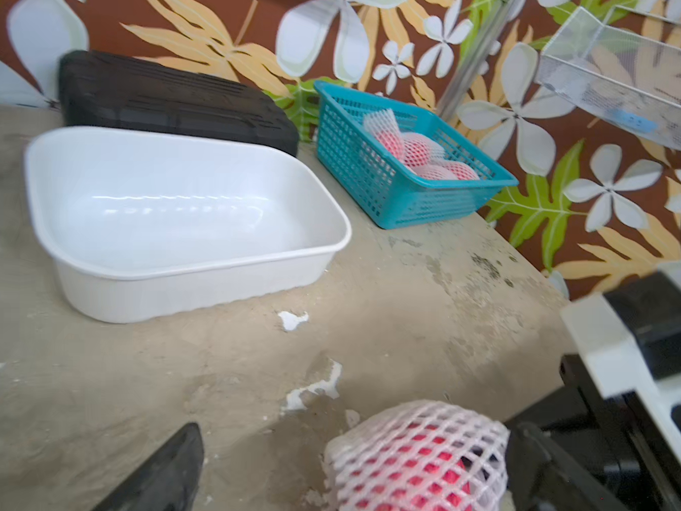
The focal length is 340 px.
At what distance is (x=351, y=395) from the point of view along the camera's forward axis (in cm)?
29.3

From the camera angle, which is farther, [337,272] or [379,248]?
[379,248]

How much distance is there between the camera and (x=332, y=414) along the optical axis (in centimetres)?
27.4

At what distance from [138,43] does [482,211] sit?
706mm

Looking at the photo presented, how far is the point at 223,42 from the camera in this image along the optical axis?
0.48 meters

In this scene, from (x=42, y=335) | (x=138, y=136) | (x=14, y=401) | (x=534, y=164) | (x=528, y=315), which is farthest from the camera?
(x=534, y=164)

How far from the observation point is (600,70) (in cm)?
58.6

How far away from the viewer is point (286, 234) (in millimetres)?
402

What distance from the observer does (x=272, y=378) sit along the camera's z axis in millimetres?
276

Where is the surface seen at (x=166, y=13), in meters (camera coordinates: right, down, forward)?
(-0.211, -0.276, 0.424)

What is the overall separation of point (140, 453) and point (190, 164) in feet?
0.81

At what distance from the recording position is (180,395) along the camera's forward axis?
0.789 ft

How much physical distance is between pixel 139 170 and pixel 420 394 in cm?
33.1

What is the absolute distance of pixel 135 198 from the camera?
33.9cm

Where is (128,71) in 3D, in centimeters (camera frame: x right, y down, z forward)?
(-23.1, -18.9, 38.4)

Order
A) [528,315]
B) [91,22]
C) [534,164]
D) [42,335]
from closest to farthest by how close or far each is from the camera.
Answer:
[42,335], [91,22], [528,315], [534,164]

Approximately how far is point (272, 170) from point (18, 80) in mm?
293

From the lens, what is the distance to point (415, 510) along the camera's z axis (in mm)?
160

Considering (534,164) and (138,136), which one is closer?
(138,136)

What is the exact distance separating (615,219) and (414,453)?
0.65 metres

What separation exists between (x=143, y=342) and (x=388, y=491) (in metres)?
0.19

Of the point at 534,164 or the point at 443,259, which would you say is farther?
the point at 534,164

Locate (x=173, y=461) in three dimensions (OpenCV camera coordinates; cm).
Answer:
(-3.8, 4.5, 8.2)
